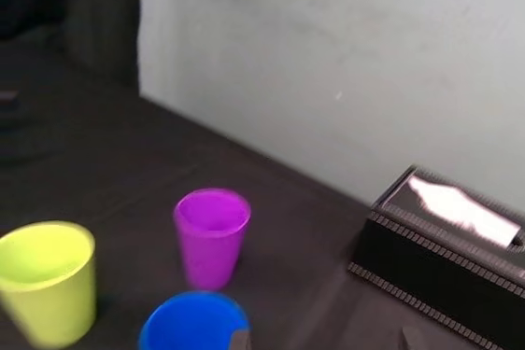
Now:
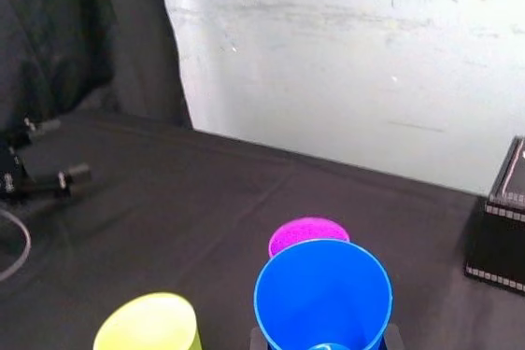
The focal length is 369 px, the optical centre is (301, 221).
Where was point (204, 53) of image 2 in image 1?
[168, 22]
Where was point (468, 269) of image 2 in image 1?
[349, 265]
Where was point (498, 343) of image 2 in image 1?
[355, 326]
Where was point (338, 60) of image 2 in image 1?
[293, 64]
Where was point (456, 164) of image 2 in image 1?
[376, 184]
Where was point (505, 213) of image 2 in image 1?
[382, 221]
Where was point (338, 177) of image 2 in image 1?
[264, 168]
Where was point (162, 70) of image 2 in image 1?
[120, 26]
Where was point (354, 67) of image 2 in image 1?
[306, 75]
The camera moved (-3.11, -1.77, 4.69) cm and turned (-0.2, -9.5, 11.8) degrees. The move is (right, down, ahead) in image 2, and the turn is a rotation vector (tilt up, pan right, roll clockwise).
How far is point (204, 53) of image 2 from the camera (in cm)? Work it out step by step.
Match in image 1: (168, 22)
Lens distortion: small
Corrected for the turn = (168, 22) rotated by (0.2, 9.5, -11.8) degrees = (198, 54)
Parallax in x = 198 - 204 = -6 px, too small to triangulate
Depth: about 91.8 cm
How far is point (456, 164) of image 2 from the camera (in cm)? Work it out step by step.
Match in image 1: (376, 184)
Lens distortion: small
Corrected for the turn = (376, 184) rotated by (0.2, 9.5, -11.8) degrees = (432, 159)
Parallax in x = 432 - 456 = -24 px
Pixels from centre = 432 - 301 = 131 px
Depth = (focal length * move right - pixels from centre * move ahead) / parallax = (369 * (-3.11) - 131 * 4.69) / (-24) = (-1147.59 - 614.39) / (-24) = -1761.98 / (-24) = 73.4 cm
